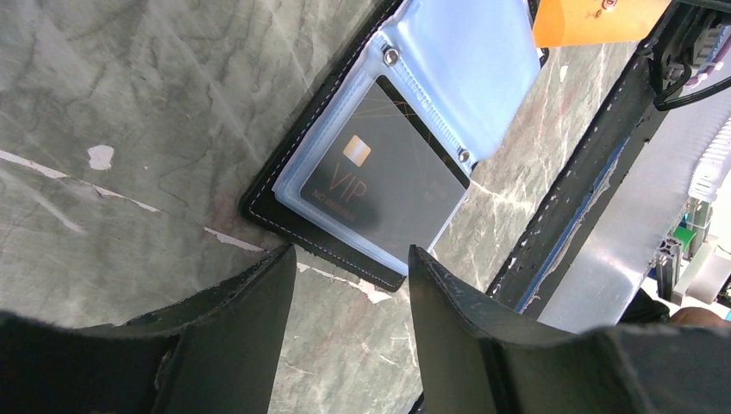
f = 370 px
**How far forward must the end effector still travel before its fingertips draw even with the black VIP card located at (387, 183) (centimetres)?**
2.7 centimetres

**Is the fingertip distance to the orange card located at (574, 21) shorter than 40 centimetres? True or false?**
true

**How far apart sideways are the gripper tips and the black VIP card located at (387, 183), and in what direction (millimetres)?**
15 millimetres right

